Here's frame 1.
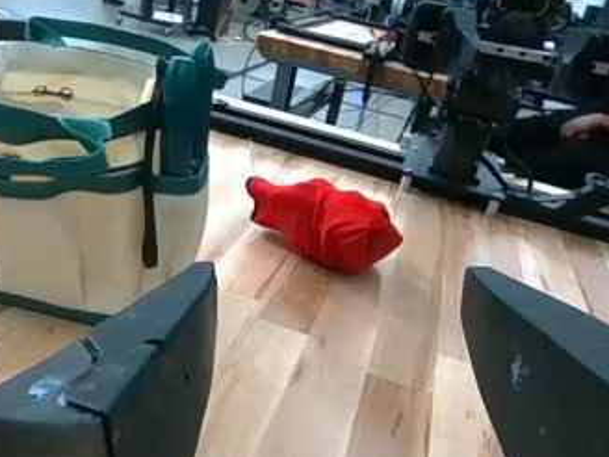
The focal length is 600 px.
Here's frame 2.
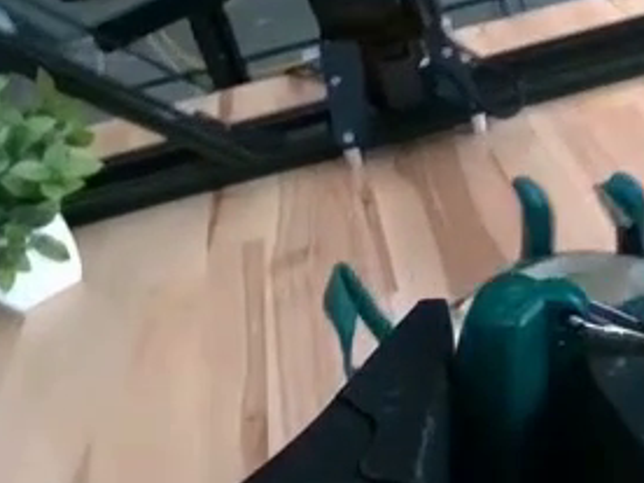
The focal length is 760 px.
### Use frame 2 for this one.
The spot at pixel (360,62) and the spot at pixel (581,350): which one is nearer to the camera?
the spot at pixel (581,350)

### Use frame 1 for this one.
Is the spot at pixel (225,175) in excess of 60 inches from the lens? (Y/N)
N

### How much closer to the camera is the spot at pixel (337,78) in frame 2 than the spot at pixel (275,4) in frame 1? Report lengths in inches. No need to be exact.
144 inches

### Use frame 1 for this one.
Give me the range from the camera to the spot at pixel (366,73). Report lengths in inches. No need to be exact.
64 inches

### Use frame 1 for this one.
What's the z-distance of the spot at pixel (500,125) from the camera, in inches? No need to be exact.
28 inches

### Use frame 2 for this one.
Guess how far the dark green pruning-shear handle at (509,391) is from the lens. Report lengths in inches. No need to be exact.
3 inches

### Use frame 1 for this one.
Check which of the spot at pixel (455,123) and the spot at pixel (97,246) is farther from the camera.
the spot at pixel (455,123)

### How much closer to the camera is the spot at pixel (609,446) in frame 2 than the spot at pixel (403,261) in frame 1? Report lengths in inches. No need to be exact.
20 inches

